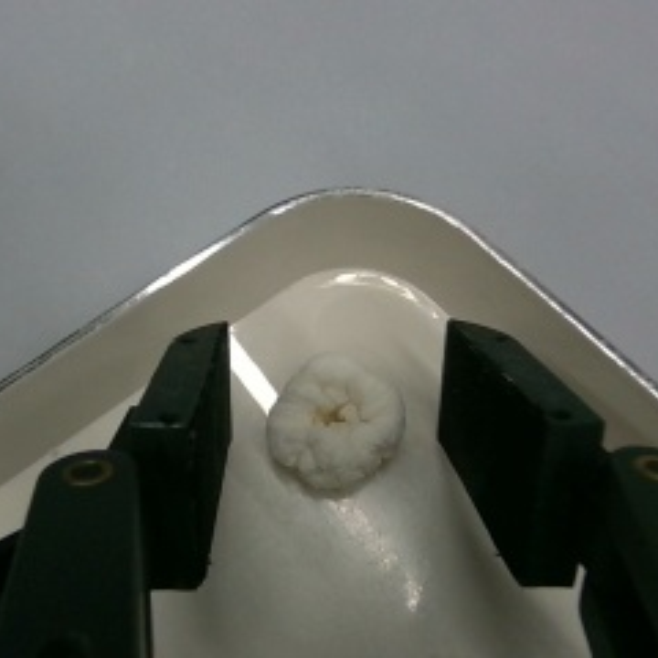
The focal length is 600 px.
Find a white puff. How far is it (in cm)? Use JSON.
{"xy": [338, 409], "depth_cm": 10.4}
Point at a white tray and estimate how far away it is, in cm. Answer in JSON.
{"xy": [363, 574], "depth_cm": 10.2}
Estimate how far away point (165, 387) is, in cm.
7.6
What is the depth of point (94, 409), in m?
0.116
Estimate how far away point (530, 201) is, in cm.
13.9
